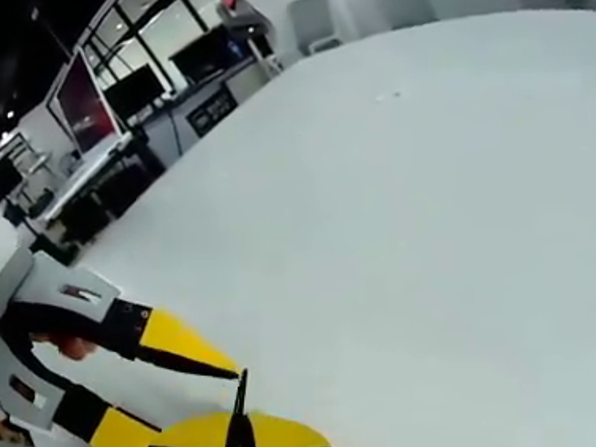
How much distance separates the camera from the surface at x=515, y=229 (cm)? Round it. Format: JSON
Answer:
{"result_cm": 19}
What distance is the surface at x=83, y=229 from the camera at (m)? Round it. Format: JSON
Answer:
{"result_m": 3.14}
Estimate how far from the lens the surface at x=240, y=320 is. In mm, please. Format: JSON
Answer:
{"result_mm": 236}
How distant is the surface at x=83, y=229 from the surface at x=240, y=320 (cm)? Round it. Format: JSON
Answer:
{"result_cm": 370}
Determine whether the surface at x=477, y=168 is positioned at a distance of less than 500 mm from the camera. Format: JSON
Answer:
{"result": true}
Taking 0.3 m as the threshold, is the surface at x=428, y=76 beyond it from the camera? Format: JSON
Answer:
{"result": true}
